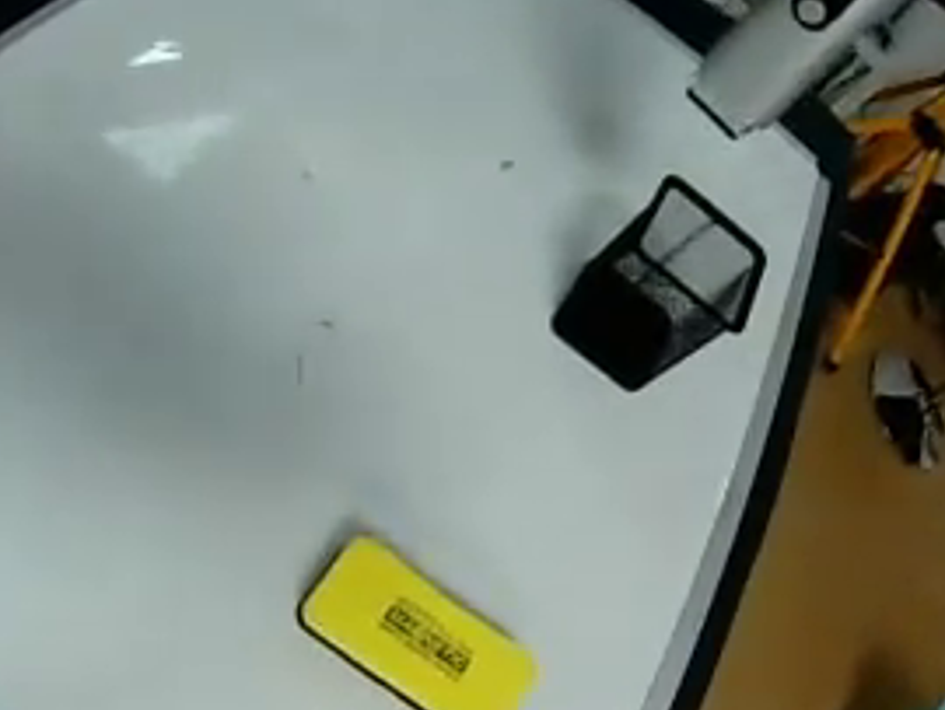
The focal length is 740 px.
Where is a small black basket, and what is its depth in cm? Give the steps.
Location: (666, 288)
Edge pixels: (610, 246), (710, 338)
Apparent size = √((710 - 610)² + (338 - 246)²) = 136 px
Actual size ≈ 7.4 cm
Depth = focal length × actual size / apparent size = 740 × 7.4 / 136 = 40.3 cm
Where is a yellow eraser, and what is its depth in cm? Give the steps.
Location: (372, 606)
Edge pixels: (389, 686), (454, 599)
Apparent size = √((454 - 389)² + (686 - 599)²) = 109 px
Actual size ≈ 5.1 cm
Depth = focal length × actual size / apparent size = 740 × 5.1 / 109 = 34.6 cm
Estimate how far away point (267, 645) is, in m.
0.321
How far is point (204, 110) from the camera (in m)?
0.407
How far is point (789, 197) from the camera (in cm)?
62.8
